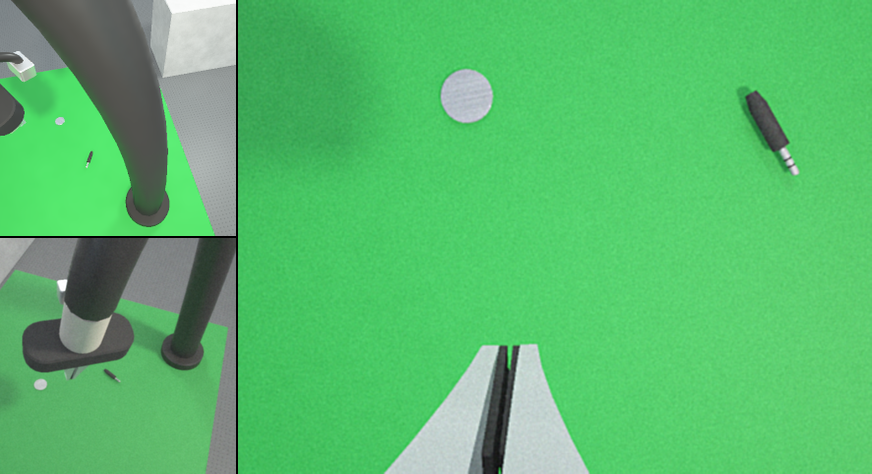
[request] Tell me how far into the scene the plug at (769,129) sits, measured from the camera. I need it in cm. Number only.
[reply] 23.4
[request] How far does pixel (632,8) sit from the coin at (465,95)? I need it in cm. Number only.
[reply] 8.7
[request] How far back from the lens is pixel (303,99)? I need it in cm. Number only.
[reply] 25.9
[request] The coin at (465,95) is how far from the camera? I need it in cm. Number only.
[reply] 25.0
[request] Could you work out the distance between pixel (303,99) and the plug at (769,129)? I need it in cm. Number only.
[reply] 22.1
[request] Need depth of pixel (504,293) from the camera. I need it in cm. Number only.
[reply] 26.2
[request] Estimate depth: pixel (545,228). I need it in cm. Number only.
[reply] 25.6
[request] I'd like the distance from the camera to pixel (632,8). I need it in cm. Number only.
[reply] 24.1
